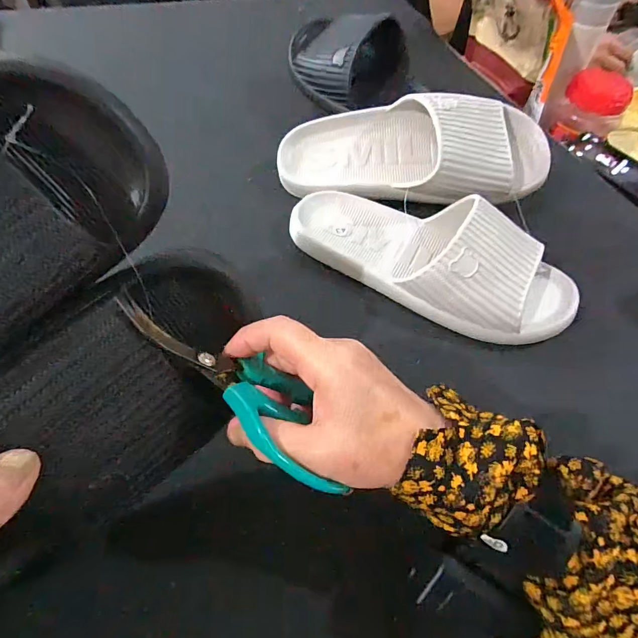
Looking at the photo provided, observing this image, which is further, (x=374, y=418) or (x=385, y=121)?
(x=385, y=121)

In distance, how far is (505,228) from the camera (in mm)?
348

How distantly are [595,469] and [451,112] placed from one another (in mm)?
314

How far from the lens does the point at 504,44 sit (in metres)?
0.627

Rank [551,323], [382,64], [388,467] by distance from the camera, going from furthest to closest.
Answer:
[382,64] > [551,323] > [388,467]

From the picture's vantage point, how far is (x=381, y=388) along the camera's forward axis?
0.206 m

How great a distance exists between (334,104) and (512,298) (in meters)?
0.310

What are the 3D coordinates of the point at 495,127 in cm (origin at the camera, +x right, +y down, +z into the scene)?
(16.7, -18.2, 38.2)

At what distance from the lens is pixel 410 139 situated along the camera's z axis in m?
0.417

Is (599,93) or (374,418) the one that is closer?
(374,418)

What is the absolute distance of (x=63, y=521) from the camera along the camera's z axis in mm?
224

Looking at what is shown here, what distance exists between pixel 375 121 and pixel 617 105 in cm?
41.8

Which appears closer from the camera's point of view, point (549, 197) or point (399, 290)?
point (399, 290)

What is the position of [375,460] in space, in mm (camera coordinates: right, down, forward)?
(27, 69, 197)

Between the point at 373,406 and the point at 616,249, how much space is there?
1.404 ft

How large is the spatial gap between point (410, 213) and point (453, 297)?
0.110 meters

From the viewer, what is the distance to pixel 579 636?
192 millimetres

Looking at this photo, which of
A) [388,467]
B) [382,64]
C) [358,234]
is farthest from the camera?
[382,64]

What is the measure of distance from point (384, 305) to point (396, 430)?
19.0 cm

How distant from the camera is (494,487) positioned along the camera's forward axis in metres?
0.193

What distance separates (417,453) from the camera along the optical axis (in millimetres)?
196

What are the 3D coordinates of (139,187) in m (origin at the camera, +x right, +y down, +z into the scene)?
(-0.093, -0.068, 0.210)

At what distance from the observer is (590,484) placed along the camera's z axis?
0.225m
